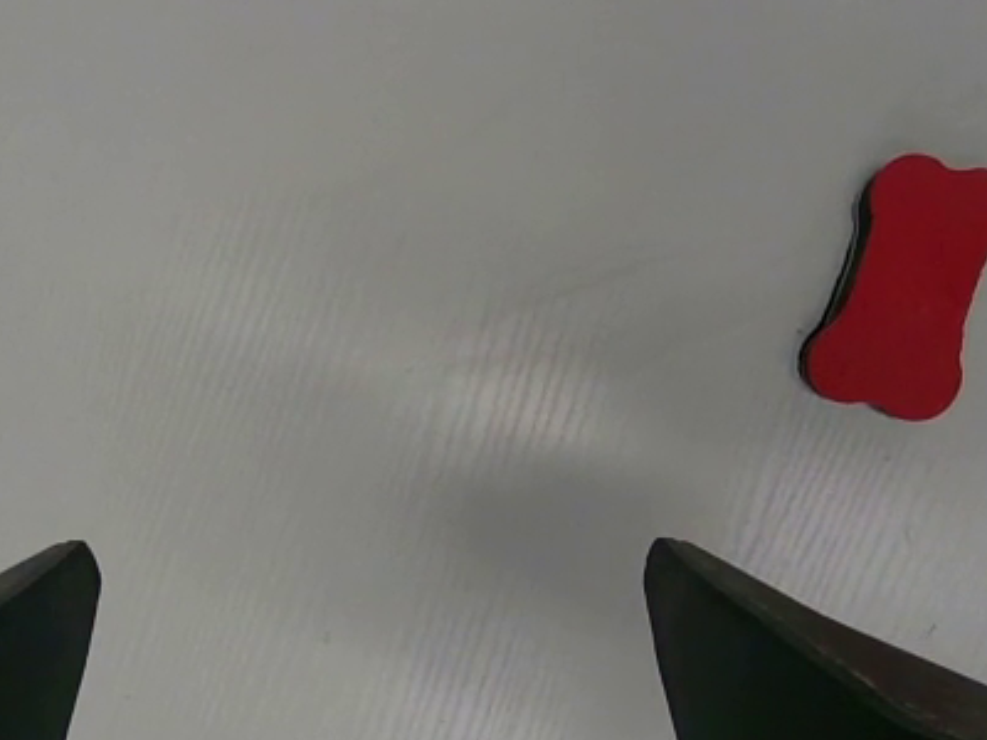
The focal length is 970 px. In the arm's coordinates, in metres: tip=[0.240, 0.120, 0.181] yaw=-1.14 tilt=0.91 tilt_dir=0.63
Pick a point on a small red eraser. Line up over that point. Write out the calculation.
Small red eraser: at (884, 351)
Going straight down, the gripper lands at: (503, 504)
Offset right in the image ~ 0.110 m
Offset up in the image ~ 0.044 m
Image right, in the arm's axes = (cos(yaw), sin(yaw)) = (cos(-1.14), sin(-1.14)) = (0.418, -0.909)
Image up, in the arm's axes = (-sin(yaw), cos(yaw)) = (0.909, 0.418)
Move = offset right * image right + offset up * image up = 0.110 * (0.418, -0.909) + 0.044 * (0.909, 0.418) = (0.086, -0.082) m
New position = tip + move = (0.240, 0.120) + (0.086, -0.082) = (0.326, 0.038) m
Length of the move = sqrt(0.086**2 + (-0.082)**2) = 0.119 m
Lined up before moving (within 0.02 m)? 0.119 >= 0.02, so no
